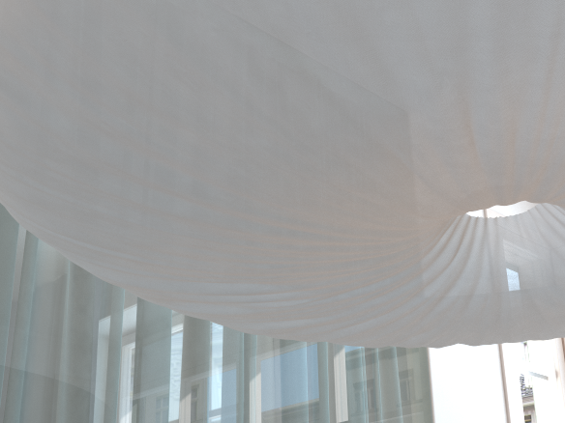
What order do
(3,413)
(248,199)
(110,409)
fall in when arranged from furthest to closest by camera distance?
(110,409), (3,413), (248,199)

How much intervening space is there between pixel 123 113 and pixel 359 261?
0.41 metres

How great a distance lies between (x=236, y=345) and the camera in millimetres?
2322

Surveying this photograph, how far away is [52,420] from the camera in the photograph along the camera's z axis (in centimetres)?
187

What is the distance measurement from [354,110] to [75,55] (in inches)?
10.6

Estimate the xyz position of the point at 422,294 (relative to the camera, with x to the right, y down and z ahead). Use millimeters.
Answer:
(210, 124, 1280)

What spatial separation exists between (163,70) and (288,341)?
68.3 inches

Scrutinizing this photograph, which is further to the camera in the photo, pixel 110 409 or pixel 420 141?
pixel 110 409

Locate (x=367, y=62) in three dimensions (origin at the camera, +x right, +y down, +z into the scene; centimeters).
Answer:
(7, -13, 77)

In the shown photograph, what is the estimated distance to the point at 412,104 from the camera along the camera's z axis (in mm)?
812

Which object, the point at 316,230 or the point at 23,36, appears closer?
the point at 23,36

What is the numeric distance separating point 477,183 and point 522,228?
31cm

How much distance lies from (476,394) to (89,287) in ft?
5.25

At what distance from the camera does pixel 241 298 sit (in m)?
1.28

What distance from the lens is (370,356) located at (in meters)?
2.70

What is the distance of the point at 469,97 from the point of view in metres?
0.80

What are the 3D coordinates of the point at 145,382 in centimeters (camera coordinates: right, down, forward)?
(-34, 42, 207)

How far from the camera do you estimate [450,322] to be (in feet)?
4.49

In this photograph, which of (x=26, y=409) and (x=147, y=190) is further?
(x=26, y=409)

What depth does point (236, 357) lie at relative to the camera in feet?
7.56

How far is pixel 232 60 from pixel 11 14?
0.22 metres

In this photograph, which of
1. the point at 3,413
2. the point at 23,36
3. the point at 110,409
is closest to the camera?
the point at 23,36

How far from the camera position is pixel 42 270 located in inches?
77.9
